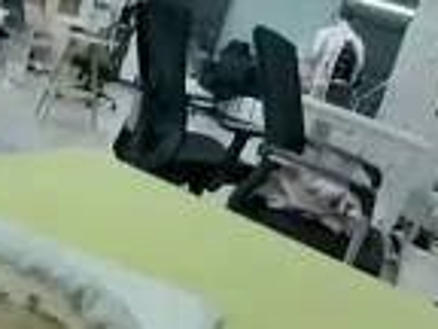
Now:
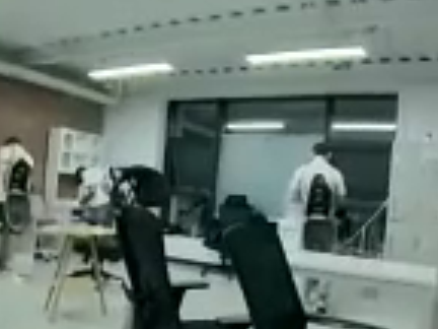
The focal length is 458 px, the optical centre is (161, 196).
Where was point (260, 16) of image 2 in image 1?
out of view
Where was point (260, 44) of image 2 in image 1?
out of view
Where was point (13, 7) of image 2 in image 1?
out of view
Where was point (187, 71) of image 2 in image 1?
out of view
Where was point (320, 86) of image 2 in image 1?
out of view
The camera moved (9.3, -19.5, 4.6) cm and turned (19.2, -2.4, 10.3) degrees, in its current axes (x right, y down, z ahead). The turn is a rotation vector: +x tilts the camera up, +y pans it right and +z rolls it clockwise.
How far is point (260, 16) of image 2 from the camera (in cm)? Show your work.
Match in image 1: out of view, so can't triangulate
Estimated depth ≈ 427.3 cm
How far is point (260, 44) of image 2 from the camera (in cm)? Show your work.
Match in image 1: out of view, so can't triangulate
Estimated depth ≈ 453.8 cm
